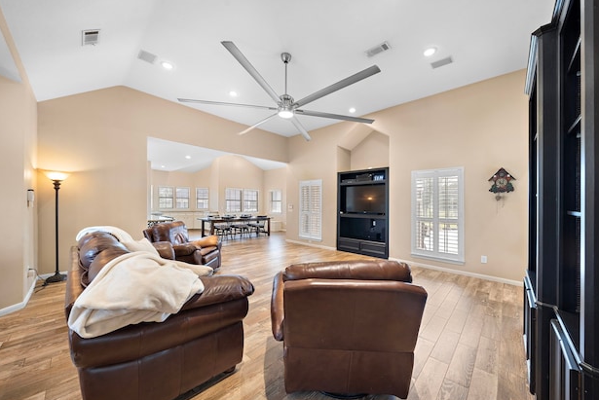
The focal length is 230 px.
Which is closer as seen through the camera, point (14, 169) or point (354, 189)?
point (14, 169)

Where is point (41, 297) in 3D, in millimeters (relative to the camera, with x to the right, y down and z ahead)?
(-3425, 1294, 3142)

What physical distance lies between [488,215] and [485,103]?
6.27 feet

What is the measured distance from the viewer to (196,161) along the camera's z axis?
30.2ft

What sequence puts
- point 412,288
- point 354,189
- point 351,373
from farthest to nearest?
point 354,189, point 351,373, point 412,288

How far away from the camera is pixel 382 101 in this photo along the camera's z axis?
4.88 m

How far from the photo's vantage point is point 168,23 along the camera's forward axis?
9.44ft

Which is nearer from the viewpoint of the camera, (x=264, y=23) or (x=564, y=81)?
(x=564, y=81)

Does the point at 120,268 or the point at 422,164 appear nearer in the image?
the point at 120,268

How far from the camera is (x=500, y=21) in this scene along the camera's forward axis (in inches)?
106

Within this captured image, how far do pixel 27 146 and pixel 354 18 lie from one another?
4389 mm

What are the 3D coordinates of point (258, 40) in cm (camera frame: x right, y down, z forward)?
(-55, -216, 314)

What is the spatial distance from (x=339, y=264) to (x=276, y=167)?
9.76 meters

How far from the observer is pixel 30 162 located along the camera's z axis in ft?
10.7

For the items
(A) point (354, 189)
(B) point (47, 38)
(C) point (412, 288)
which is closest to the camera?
(C) point (412, 288)

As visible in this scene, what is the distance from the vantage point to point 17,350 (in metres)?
2.04

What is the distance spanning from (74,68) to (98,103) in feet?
3.94

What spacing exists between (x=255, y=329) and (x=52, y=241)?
4031 millimetres

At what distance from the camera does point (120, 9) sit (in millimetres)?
2459

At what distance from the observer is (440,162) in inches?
174

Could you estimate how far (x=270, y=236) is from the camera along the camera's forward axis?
350 inches

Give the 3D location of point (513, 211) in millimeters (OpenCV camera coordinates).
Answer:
(3436, 187, 3684)

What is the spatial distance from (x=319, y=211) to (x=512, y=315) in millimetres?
4520
